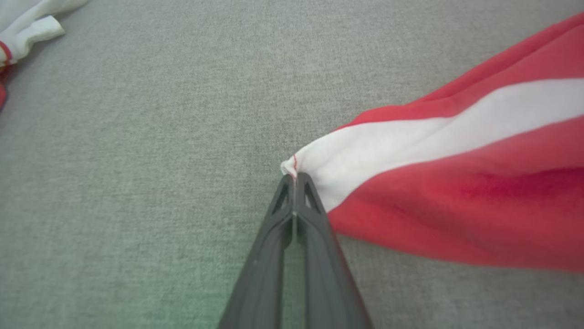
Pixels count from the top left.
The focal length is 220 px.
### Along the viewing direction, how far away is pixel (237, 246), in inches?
I'd estimate 3.9 in.

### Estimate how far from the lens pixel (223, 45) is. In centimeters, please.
14.5 cm, roughly.

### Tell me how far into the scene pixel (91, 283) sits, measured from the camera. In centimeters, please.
It's about 9.8 cm away.

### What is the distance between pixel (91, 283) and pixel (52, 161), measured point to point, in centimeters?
I'd say 7.9 cm.

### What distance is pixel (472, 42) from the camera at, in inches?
I'd estimate 5.3 in.

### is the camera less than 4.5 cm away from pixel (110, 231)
no

